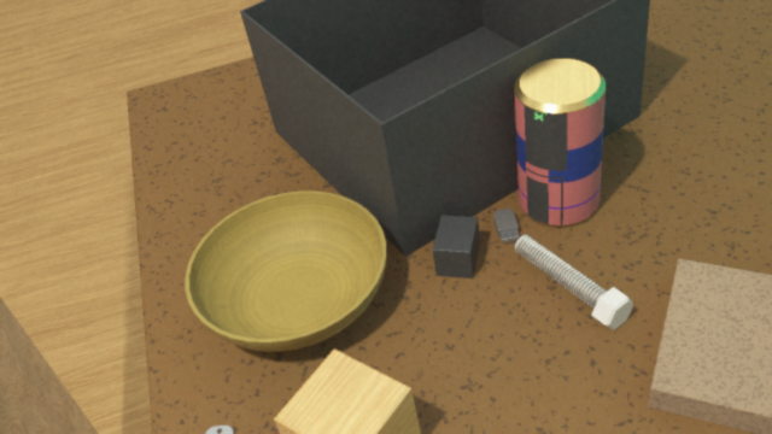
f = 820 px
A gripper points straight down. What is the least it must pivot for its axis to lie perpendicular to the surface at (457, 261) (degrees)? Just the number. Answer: 90
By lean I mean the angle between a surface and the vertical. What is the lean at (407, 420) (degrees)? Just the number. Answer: 0
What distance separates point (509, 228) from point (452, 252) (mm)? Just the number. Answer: 64
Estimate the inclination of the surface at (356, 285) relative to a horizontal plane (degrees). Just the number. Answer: 30
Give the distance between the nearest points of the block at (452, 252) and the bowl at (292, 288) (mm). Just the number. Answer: 36
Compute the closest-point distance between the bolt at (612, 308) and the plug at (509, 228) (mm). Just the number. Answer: 11
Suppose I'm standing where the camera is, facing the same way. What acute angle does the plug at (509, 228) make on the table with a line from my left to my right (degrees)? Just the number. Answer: 84
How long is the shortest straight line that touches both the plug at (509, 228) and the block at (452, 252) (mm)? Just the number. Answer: 16
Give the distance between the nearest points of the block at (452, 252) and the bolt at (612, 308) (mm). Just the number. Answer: 30
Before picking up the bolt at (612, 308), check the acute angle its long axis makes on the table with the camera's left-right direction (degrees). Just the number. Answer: 53
